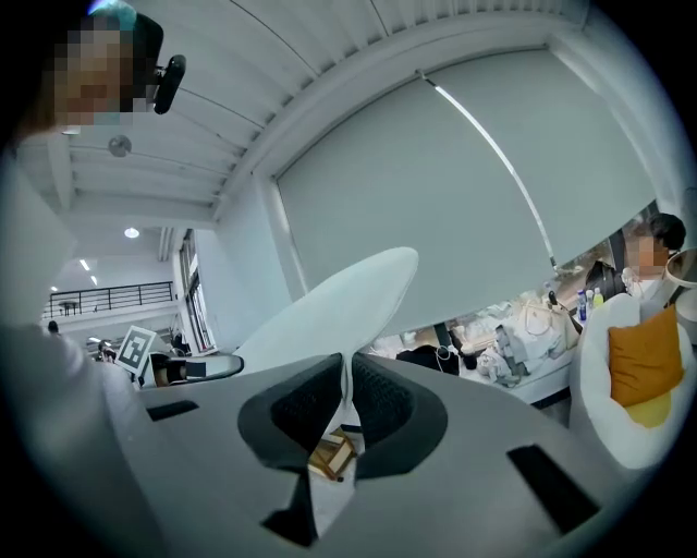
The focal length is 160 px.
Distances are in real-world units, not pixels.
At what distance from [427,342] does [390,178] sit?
126.9 centimetres

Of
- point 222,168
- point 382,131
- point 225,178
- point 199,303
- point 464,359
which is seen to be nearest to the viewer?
point 464,359

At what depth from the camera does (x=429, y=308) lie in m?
0.953

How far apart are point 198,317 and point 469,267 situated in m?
5.657

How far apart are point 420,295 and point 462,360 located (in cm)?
49.8

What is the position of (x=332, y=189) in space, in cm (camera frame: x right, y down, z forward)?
(-14.1, -68.7, 120.3)

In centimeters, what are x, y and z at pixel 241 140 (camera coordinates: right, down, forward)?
(-106.9, -133.6, 115.9)

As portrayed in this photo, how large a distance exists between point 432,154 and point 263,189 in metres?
1.456

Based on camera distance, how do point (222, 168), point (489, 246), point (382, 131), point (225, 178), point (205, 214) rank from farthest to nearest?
point (205, 214) > point (225, 178) > point (222, 168) > point (382, 131) > point (489, 246)

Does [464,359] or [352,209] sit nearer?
[464,359]

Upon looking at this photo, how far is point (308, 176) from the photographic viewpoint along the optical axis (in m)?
1.303

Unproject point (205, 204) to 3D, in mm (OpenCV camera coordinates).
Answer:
(-1917, -955, 1658)

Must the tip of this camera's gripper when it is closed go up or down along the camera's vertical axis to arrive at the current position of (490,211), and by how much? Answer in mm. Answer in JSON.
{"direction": "up", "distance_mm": 424}

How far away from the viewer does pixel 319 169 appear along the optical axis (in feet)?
4.089

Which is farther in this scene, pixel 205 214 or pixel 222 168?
pixel 205 214

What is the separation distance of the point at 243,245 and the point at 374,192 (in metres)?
1.374

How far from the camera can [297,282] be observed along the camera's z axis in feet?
4.340

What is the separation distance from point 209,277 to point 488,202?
3288 mm

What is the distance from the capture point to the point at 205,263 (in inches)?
85.40

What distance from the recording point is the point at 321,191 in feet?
4.106

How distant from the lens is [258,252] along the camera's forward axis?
139.0cm

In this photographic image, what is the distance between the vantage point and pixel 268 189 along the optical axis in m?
1.410

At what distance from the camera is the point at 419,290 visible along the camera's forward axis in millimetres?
975

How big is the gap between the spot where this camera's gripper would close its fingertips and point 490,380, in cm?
101.4

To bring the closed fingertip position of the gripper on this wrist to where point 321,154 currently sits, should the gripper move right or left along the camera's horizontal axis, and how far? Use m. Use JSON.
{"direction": "left", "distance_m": 0.243}

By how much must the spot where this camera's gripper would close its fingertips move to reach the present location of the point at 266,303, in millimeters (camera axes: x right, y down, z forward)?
(-756, 189, 1283)

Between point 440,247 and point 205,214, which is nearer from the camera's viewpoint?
point 440,247
